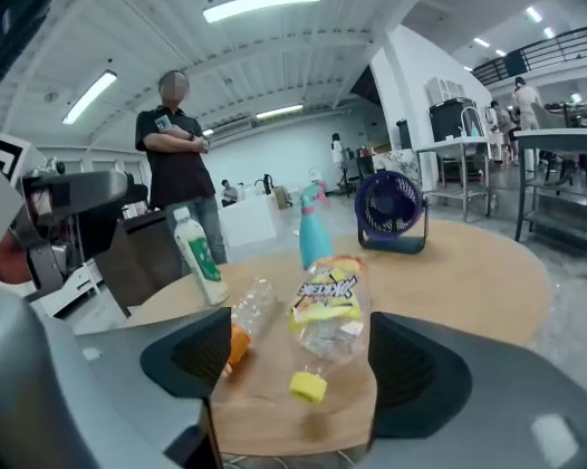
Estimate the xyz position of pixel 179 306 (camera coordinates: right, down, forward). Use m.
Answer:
(-0.290, 0.183, 0.367)

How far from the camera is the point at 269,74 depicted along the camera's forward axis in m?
2.46

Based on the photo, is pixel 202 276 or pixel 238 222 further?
pixel 238 222

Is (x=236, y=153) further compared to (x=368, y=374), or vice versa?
(x=236, y=153)

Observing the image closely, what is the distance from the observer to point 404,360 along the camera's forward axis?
3.9 cm

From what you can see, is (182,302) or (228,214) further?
(228,214)

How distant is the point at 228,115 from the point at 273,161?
173.7 cm

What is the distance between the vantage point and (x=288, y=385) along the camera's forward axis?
0.16 m

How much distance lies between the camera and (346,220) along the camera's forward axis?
2.21 m

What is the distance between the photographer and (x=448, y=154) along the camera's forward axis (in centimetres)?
120.0

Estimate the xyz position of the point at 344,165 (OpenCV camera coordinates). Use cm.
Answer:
(115.7, -157.4, 359.8)

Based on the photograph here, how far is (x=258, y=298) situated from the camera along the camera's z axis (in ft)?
0.89

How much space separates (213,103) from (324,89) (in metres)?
2.59

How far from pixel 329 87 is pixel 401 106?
1964 mm

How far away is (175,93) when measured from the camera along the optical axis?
703 mm

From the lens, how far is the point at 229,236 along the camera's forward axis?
2.28 meters

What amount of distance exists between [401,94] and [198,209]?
9.012 ft
